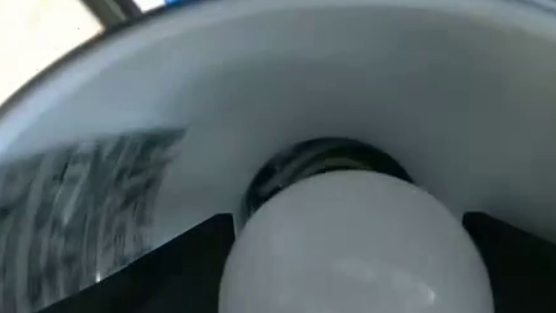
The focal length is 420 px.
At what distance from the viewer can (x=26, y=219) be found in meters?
0.08

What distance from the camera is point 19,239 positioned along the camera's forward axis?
0.08 metres

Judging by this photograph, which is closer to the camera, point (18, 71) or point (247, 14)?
point (247, 14)

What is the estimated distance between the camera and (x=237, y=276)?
8.2 centimetres

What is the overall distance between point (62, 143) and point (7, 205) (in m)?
0.01

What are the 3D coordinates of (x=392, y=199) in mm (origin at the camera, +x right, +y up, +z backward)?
(24, -9, -83)

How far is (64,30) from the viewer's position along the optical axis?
0.49 meters

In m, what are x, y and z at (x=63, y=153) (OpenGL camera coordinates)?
(-0.038, 0.001, -0.077)

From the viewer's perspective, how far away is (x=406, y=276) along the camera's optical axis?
7.3 cm

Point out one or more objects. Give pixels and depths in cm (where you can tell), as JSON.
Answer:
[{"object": "lamp shade", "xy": [408, 68]}, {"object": "lightbulb", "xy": [354, 263], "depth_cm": 7.5}]

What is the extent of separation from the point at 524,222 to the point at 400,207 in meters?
0.04

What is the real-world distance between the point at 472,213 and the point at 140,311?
77 millimetres

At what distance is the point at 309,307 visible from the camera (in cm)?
7.5

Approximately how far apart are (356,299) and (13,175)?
62 mm

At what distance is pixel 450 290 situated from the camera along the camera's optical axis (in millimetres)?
73

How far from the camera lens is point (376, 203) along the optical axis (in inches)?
3.21

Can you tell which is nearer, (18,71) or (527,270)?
(527,270)
